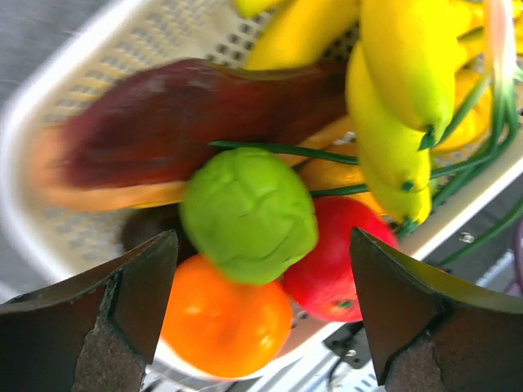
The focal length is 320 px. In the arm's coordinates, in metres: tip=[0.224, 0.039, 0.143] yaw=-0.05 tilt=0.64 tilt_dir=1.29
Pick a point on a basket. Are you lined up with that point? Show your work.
Basket: at (133, 36)
Where the gripper would land, going straight down: (262, 237)
Gap right in the image ≈ -0.061 m
Gap up in the image ≈ 0.097 m
Image right, in the arm's axes = (cos(yaw), sin(yaw)) = (cos(-0.05), sin(-0.05)) = (0.999, -0.050)
Image up, in the arm's axes = (-sin(yaw), cos(yaw)) = (0.050, 0.999)
Move = gap right × image right + gap up × image up = -0.061 × (0.999, -0.050) + 0.097 × (0.050, 0.999) = (-0.056, 0.100) m
New position = tip + move = (0.224, 0.039) + (-0.056, 0.100) = (0.168, 0.139) m
Length of the move = √((-0.056)² + 0.100²) = 0.115 m
Lined up (within 0.02 m)? 0.115 ≥ 0.02, so no
